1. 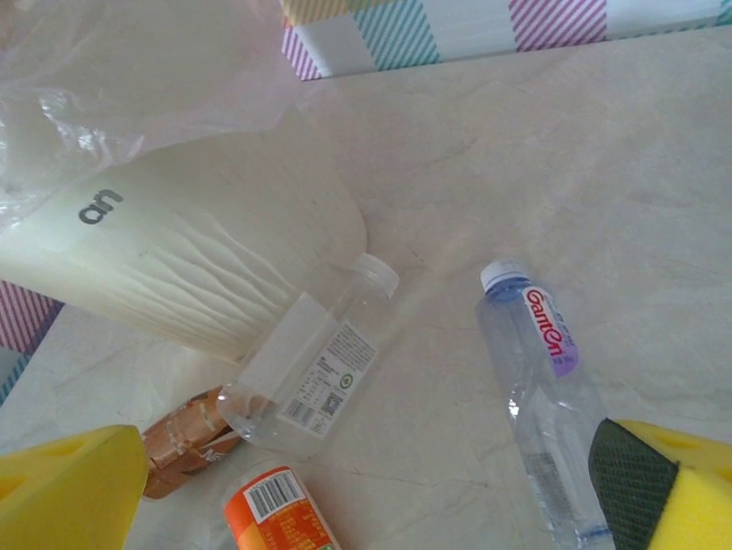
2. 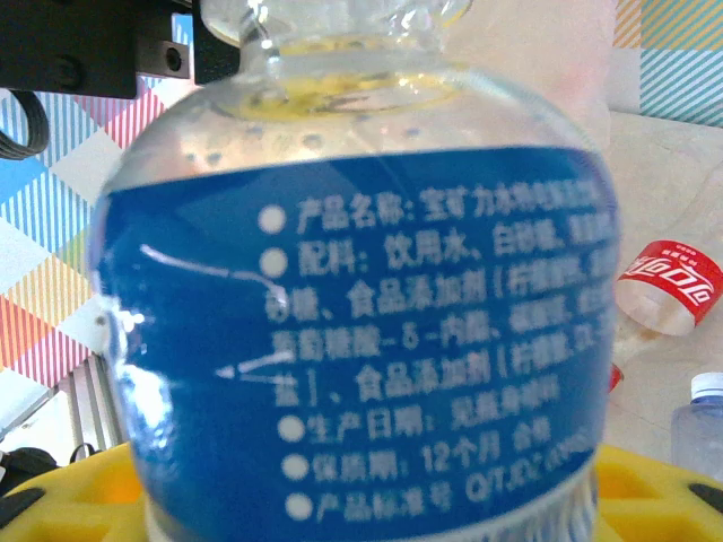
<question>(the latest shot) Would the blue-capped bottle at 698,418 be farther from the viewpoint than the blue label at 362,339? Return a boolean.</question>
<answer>true</answer>
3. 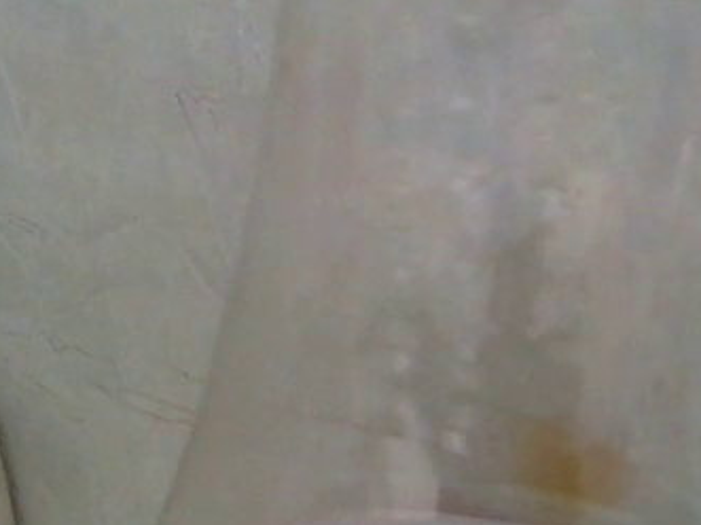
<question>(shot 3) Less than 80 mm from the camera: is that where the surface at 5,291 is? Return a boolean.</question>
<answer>false</answer>
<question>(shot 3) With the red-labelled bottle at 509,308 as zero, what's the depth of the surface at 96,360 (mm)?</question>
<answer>39</answer>
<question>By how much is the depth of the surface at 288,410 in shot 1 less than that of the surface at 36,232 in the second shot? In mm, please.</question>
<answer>296</answer>
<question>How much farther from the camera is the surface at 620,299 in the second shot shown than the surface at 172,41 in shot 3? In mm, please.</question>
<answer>223</answer>
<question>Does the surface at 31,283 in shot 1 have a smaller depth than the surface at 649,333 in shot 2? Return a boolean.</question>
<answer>true</answer>
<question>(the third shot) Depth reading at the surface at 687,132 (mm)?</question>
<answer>105</answer>
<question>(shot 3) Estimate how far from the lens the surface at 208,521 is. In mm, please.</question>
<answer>132</answer>
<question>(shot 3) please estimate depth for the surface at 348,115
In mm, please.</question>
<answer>129</answer>
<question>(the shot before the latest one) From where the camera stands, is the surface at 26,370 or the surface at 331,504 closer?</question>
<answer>surface at 331,504</answer>
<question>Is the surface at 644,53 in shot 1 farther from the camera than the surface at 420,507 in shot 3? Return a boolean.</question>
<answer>true</answer>
